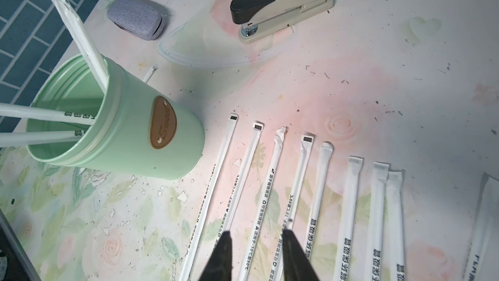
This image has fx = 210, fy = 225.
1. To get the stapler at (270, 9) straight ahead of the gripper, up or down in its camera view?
Needs to go up.
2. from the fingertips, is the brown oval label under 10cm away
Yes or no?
No.
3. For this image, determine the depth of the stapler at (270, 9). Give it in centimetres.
Its depth is about 30.4cm.
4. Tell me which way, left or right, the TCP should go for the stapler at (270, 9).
Going by the photo, right.
